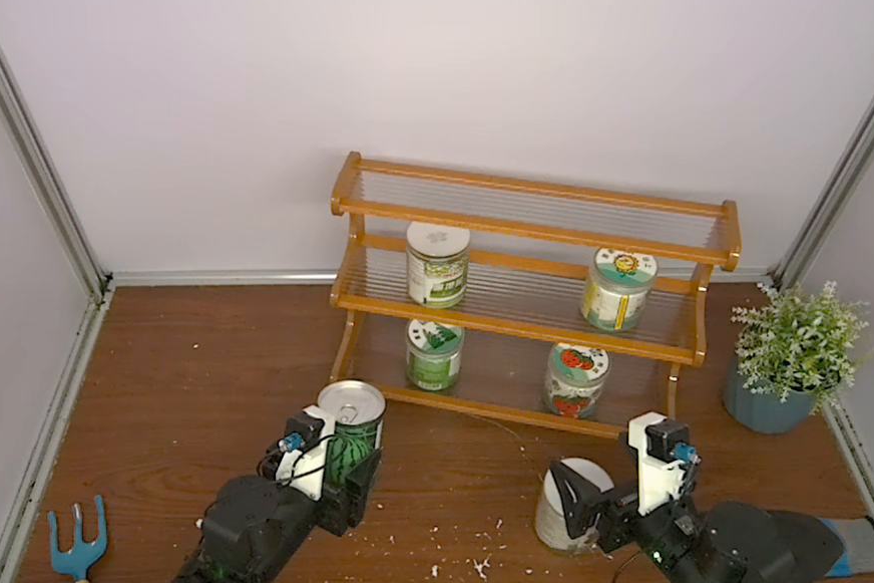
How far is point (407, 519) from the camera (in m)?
0.96
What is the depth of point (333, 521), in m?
0.78
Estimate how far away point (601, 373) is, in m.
0.98
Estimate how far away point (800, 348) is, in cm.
91.5
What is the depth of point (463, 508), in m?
0.96
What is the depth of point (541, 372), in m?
1.02
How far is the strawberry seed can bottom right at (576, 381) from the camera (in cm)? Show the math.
Actual size ~ 10.6 cm
Opposite edges: (572, 418), (580, 344)
Apparent size = sqrt((580 - 572)**2 + (418 - 344)**2) = 74 px
Focal length ~ 730 px
Depth = focal length * actual size / apparent size = 730 * 10.6 / 74 = 104.6 cm
